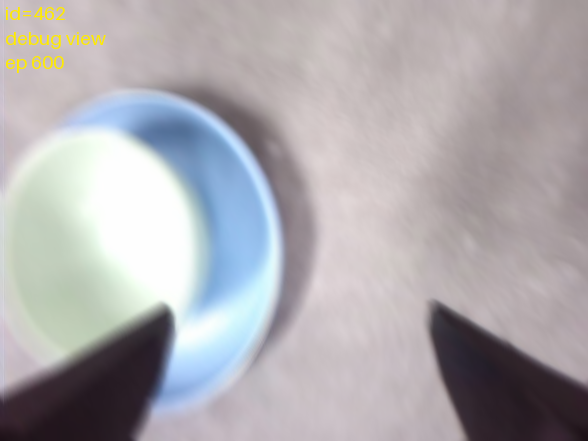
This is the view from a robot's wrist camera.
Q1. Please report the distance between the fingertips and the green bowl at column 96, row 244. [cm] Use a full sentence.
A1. Distance from the claw tips to the green bowl at column 96, row 244 is estimated at 21.0 centimeters.

